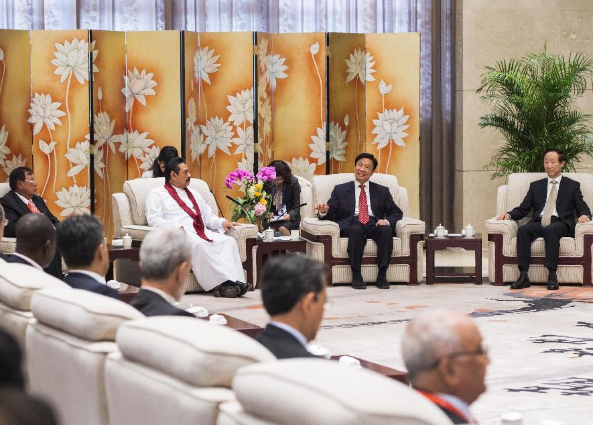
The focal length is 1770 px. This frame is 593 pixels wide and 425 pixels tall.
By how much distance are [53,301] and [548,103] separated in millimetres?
13946

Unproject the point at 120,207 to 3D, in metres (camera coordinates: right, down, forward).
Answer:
(-1.56, -0.05, 15.76)

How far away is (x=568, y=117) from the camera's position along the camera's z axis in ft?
60.7

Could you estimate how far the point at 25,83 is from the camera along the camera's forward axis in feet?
60.4

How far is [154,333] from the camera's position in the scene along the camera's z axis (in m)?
3.69

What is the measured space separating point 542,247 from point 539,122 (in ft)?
9.69

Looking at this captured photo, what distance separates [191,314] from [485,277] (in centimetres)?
1184

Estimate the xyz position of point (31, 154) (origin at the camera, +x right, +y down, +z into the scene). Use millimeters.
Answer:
(-2775, -611, 18546)

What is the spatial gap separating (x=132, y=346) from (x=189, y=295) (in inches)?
455

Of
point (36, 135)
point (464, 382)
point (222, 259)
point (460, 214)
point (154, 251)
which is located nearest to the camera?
point (464, 382)

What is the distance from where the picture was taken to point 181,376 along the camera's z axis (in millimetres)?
3434

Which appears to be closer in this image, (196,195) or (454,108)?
(196,195)

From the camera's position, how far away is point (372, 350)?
10.4 meters

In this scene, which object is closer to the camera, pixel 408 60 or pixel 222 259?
pixel 222 259

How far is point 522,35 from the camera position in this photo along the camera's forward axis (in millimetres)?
21717

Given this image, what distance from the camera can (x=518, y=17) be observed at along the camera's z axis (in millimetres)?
21702

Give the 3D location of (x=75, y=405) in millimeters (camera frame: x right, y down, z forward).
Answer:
(-554, 483, 4431)

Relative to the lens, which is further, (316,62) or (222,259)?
(316,62)

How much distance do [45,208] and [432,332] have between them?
40.3 feet

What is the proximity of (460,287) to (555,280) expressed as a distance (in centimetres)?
96

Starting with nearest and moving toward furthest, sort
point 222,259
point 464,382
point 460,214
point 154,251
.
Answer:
point 464,382, point 154,251, point 222,259, point 460,214

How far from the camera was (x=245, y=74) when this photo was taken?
756 inches

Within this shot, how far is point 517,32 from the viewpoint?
21717 millimetres
